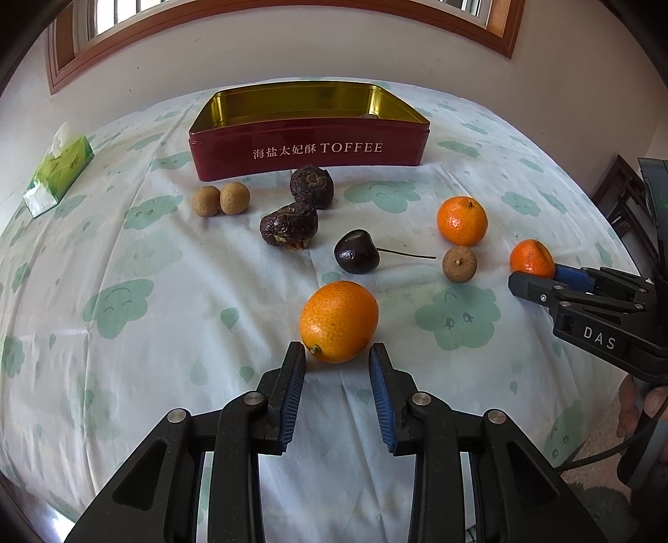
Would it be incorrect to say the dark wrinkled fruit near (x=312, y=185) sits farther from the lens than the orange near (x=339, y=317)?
No.

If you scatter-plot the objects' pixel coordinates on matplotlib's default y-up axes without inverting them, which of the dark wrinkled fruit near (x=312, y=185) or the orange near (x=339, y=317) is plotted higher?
The orange.

